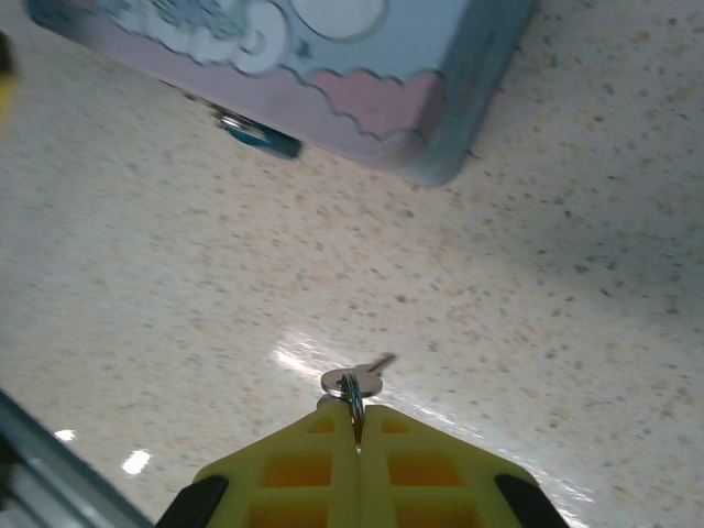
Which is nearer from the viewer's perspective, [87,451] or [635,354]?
[635,354]

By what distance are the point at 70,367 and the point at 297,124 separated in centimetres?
25.6

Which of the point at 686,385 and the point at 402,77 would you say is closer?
the point at 402,77

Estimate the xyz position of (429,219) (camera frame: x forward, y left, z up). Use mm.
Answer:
(181, -32, 21)

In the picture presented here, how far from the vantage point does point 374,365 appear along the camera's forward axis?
19.3 centimetres

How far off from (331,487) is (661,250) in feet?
0.481

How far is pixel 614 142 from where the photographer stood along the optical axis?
15.3 centimetres

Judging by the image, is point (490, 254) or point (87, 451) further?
point (87, 451)

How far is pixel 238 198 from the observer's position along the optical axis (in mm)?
220

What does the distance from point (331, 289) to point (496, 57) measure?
115 mm

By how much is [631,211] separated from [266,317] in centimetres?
16.3

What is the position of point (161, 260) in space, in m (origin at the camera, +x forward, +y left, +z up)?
(0.244, 0.109, 0.005)

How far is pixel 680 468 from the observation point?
0.150m

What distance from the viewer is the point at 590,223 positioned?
158 millimetres

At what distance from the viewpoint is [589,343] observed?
6.27 inches

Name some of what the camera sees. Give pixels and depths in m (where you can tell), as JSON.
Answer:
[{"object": "speckled bench", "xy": [144, 320], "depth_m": 0.251}, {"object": "padlock", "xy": [260, 133]}, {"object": "blue tin", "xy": [380, 94], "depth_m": 0.110}, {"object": "table", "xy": [550, 275], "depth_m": 0.164}, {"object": "key", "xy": [362, 378]}]

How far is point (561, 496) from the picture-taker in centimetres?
16.5

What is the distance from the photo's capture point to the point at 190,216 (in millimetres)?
233
